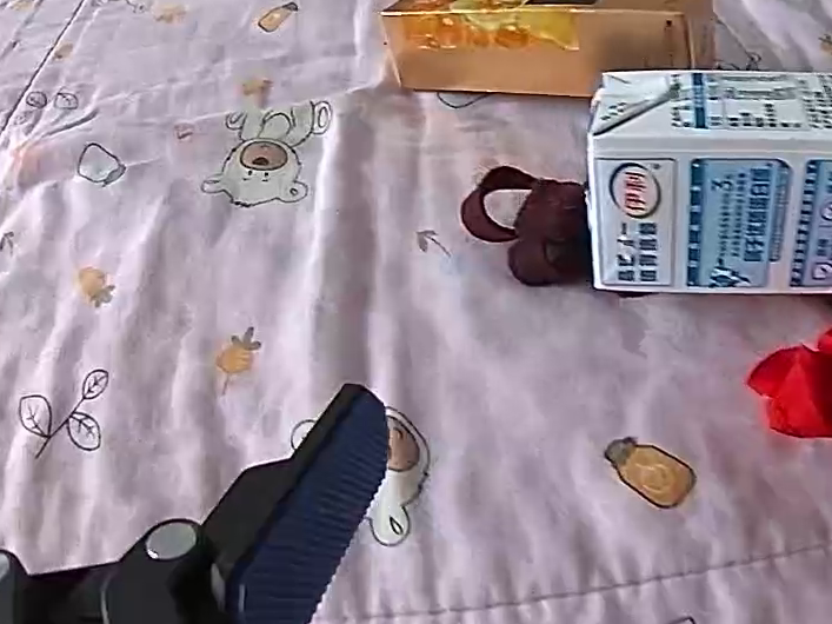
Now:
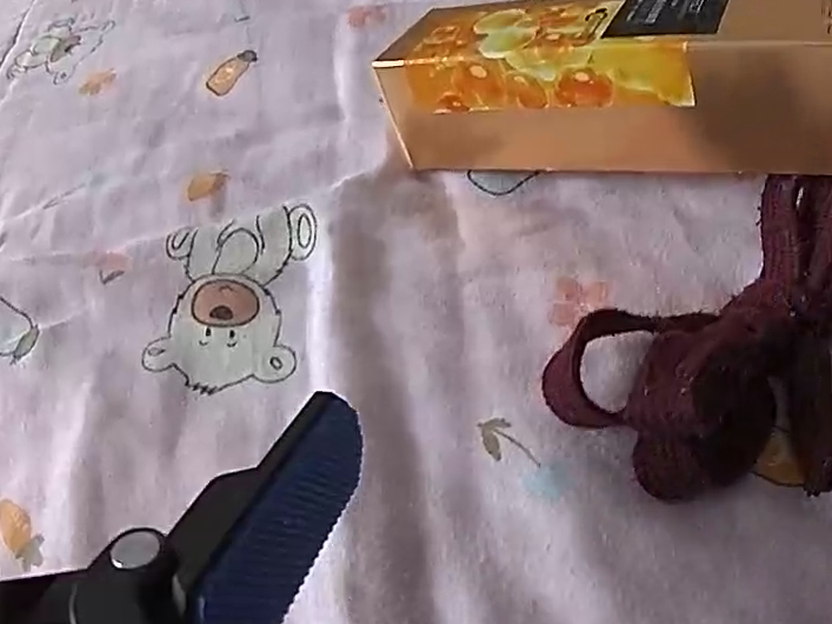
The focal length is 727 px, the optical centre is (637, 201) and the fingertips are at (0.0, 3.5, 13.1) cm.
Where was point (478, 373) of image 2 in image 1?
[422, 204]
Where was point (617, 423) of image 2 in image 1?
[502, 233]
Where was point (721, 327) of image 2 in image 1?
[576, 188]
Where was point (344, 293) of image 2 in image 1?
[344, 154]
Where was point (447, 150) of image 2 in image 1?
[425, 76]
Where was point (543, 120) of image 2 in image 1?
[486, 56]
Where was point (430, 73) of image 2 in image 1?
[417, 21]
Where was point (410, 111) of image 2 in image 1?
[402, 47]
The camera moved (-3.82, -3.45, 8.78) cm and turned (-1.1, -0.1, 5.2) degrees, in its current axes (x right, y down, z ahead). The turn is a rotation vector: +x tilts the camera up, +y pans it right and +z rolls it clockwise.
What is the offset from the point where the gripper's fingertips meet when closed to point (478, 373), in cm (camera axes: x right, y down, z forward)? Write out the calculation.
In image 1: (422, 204)
Lens distortion: small
Corrected for the turn = (422, 204) rotated by (1.1, 0.1, -5.2) degrees = (424, 209)
Parallax in y = 209 - 373 = -164 px
Pixels from centre = 209 - 201 = 8 px
Depth = (focal length * move down - pixels from centre * move ahead) / parallax = (727 * (-3.45) - 8 * 8.78) / (-164) = (-2508.15 - 70.24) / (-164) = -2578.39 / (-164) = 15.7 cm
Right of the camera ≈ -3.6 cm
Down from the camera ≈ 3.9 cm
From the fingertips = (right, down, depth) - fingertips = (-3.6, 3.9, 15.7) - (0.0, 3.5, 13.1) = (-3.6, 0.4, 2.6) cm
If I closed now, would that point be between the fingertips? no
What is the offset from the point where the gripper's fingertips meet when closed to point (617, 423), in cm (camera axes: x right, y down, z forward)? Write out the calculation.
In image 1: (502, 233)
Lens distortion: small
Corrected for the turn = (502, 233) rotated by (1.1, 0.1, -5.2) degrees = (506, 231)
Parallax in y = 231 - 423 = -192 px
Pixels from centre = 231 - 201 = 30 px
Depth = (focal length * move down - pixels from centre * move ahead) / parallax = (727 * (-3.45) - 30 * 8.78) / (-192) = (-2508.15 - 263.4) / (-192) = -2771.55 / (-192) = 14.4 cm
Right of the camera = (x - centre x) * depth / focal length = (617 - 637) * 14.4 / 727 = -0.4 cm
Down from the camera = (y - centre y) * depth / focal length = (423 - 201) * 14.4 / 727 = 4.4 cm
From the fingertips = (right, down, depth) - fingertips = (-0.4, 4.4, 14.4) - (0.0, 3.5, 13.1) = (-0.4, 0.9, 1.3) cm
If I closed now, would that point be between the fingertips? maybe
